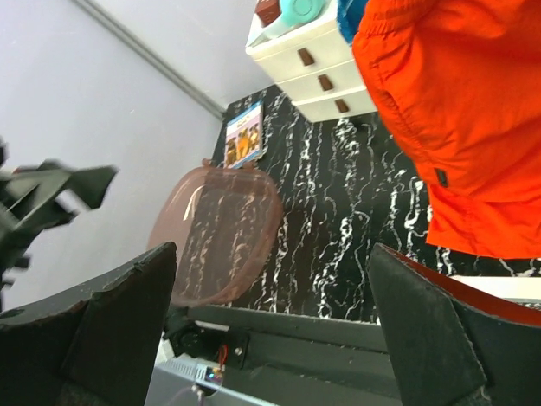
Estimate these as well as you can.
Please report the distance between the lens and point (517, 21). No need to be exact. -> About 328 millimetres.
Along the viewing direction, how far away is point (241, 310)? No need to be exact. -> About 768 millimetres.
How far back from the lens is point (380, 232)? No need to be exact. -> About 631 millimetres.
